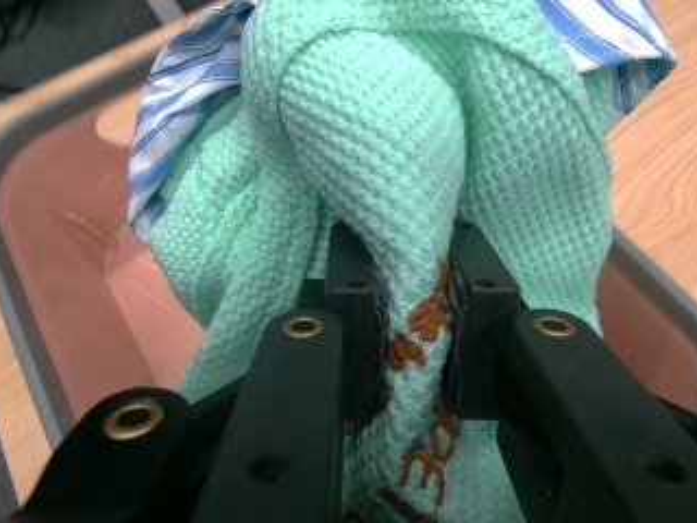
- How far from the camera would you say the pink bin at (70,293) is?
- 0.220 metres
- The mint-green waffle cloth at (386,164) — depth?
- 0.082 metres
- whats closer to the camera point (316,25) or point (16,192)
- Point (316,25)
